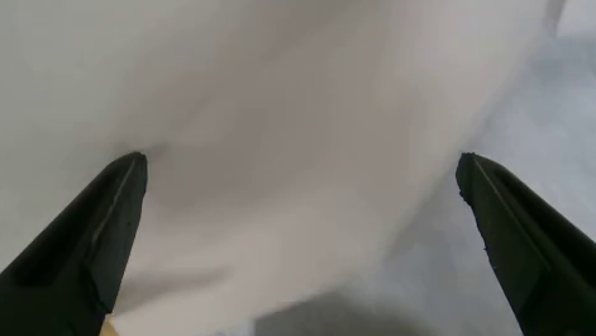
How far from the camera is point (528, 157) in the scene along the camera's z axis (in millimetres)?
639

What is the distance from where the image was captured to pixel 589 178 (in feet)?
1.982

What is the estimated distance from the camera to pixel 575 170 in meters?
0.612

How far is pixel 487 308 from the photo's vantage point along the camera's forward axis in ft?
2.043
